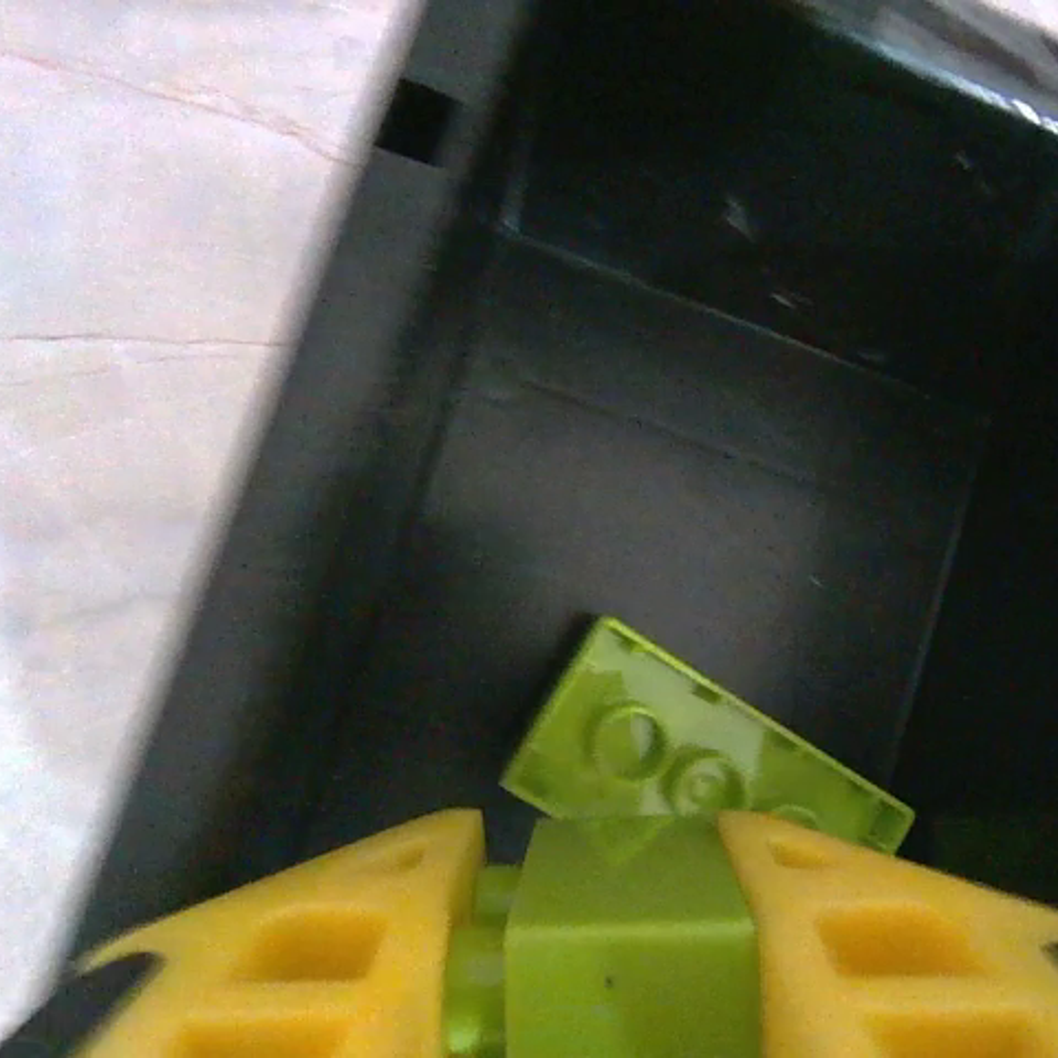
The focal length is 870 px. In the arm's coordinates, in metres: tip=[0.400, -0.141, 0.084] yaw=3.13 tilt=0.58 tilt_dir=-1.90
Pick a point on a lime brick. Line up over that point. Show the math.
Lime brick: at (629, 948)
Spot straight below the gripper: (598, 859)
Offset right in the picture ≈ -0.004 m
Offset up in the picture ≈ 0.001 m
Picture right, in the arm's axes = (cos(yaw), sin(yaw)) = (cos(3.13), sin(3.13)) = (-1.000, 0.012)
Picture up, in the arm's axes = (-sin(yaw), cos(yaw)) = (-0.012, -1.000)
Move = offset right × picture right + offset up × picture up = -0.004 × (-1.000, 0.012) + 0.001 × (-0.012, -1.000) = (0.004, -0.001) m
New position = tip + move = (0.400, -0.141) + (0.004, -0.001) = (0.404, -0.142) m
Length of the move = √(0.004² + (-0.001)²) = 0.004 m
Lined up to begin with (within 0.02 m)? 0.004 < 0.02, so yes
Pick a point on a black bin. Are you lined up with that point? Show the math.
Black bin: at (340, 510)
Spot straight below the gripper: (598, 859)
Offset right in the picture ≈ -0.026 m
Offset up in the picture ≈ 0.035 m
Picture right, in the arm's axes = (cos(yaw), sin(yaw)) = (cos(3.13), sin(3.13)) = (-1.000, 0.012)
Picture up, in the arm's axes = (-sin(yaw), cos(yaw)) = (-0.012, -1.000)
Move = offset right × picture right + offset up × picture up = -0.026 × (-1.000, 0.012) + 0.035 × (-0.012, -1.000) = (0.026, -0.035) m
New position = tip + move = (0.400, -0.141) + (0.026, -0.035) = (0.426, -0.176) m
Length of the move = √(0.026² + (-0.035)²) = 0.044 m
Lined up (within 0.02 m)? 0.044 ≥ 0.02, so no
